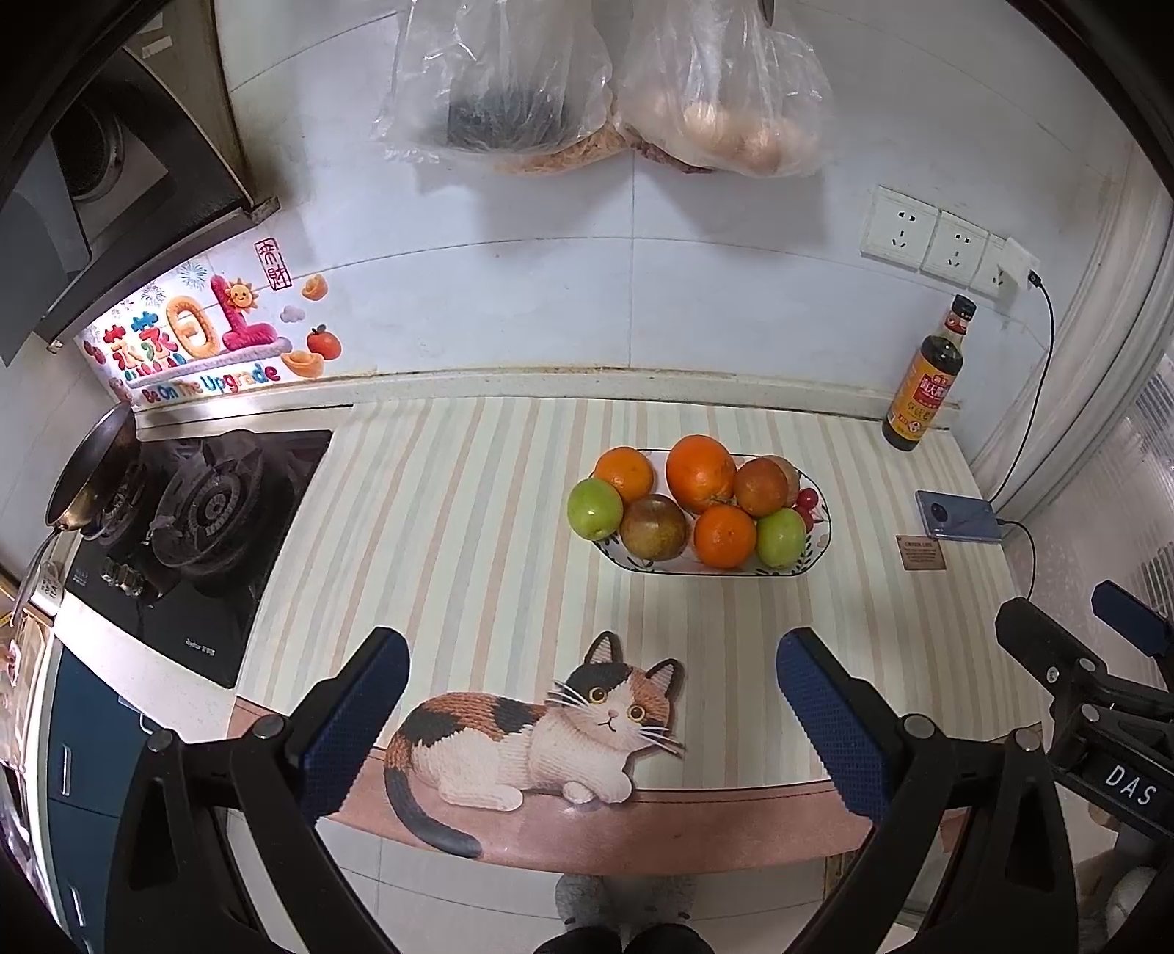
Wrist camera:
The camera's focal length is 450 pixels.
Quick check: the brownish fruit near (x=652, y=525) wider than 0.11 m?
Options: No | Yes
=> No
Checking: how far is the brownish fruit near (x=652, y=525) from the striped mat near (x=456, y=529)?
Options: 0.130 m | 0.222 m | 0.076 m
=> 0.222 m
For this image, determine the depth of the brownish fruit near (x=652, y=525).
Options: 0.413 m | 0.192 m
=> 0.413 m
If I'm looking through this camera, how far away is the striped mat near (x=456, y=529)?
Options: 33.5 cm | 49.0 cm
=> 49.0 cm
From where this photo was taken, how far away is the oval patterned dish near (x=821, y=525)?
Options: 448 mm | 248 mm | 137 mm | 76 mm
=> 448 mm
